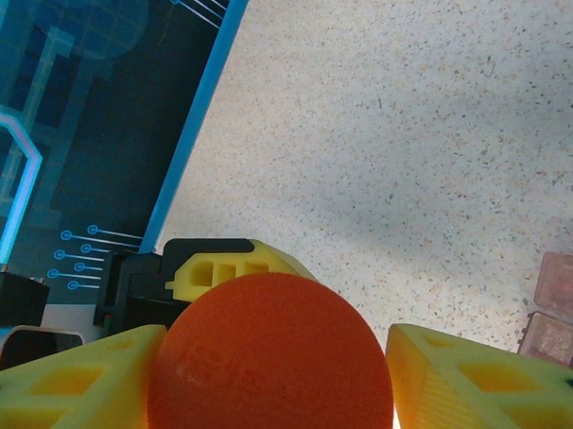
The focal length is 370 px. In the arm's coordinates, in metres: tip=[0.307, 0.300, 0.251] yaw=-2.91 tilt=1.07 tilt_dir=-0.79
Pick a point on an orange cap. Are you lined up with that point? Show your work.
Orange cap: at (266, 354)
Where the gripper would land if it went straight down: (277, 343)
Error right in the image ≈ 0.009 m (measured parallel to the ground, though from here the point appears left of the landing spot)
Error up in the image ≈ -0.002 m
Image right, in the arm's axes = (cos(yaw), sin(yaw)) = (cos(-2.91), sin(-2.91)) = (-0.973, -0.230)
Image up, in the arm's axes = (-sin(yaw), cos(yaw)) = (0.230, -0.973)
Move = error right * image right + error up * image up = 0.009 * (-0.973, -0.230) + (-0.002) * (0.230, -0.973) = (-0.009, 0.000) m
Goal = tip + move = (0.307, 0.300) + (-0.009, 0.000) = (0.298, 0.300) m
Length of the move = sqrt((-0.009)^2 + 0.000^2) = 0.009 m
Lined up (within 0.02 m)? 0.009 < 0.02, so yes
